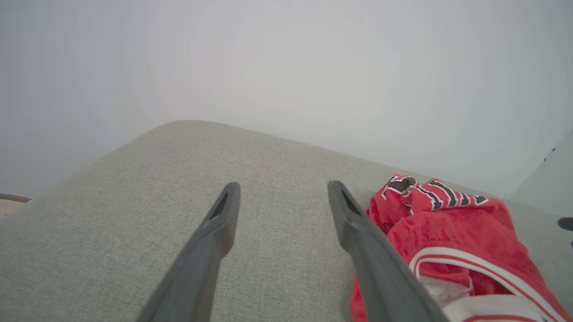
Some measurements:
What's the distance to the surface at <309, 112> from the camera position?
A. 14.9 cm
B. 30.4 cm
C. 62.3 cm
Answer: C. 62.3 cm
Who's closer to the camera, the surface at <240, 119> or the garment @ <452, 223>?
A. the surface at <240, 119>
B. the garment @ <452, 223>
Answer: B. the garment @ <452, 223>
Checking: how far is the surface at <336, 86> from my camera right now?
A. 58.1 cm
B. 5.9 cm
C. 27.1 cm
D. 12.6 cm
Answer: A. 58.1 cm
is the surface at <328, 144> behind the surface at <186, 142> depth-wise
A. No
B. Yes
Answer: B. Yes
Guess how far the surface at <383, 160> is from the lens.
A. 67.2 cm
B. 33.4 cm
Answer: A. 67.2 cm
Can you measure the garment @ <452, 223> to the surface at <323, 282>?
A. 14.0 cm
B. 38.6 cm
C. 23.3 cm
Answer: A. 14.0 cm
Check whether the distance from the camera to the surface at <323, 282> exceeds 10 cm.
A. No
B. Yes
Answer: B. Yes
